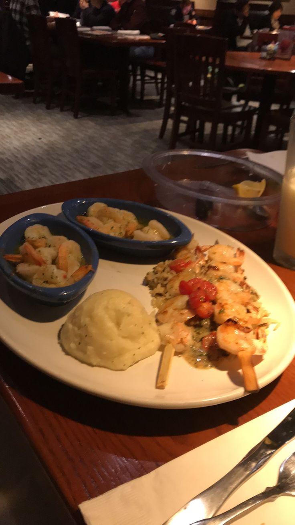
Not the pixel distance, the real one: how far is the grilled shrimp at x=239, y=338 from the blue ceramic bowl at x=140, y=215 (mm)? Around 252 millimetres
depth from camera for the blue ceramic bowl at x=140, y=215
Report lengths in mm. Around 660 millimetres
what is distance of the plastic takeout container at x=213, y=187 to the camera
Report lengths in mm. Around 737 millimetres
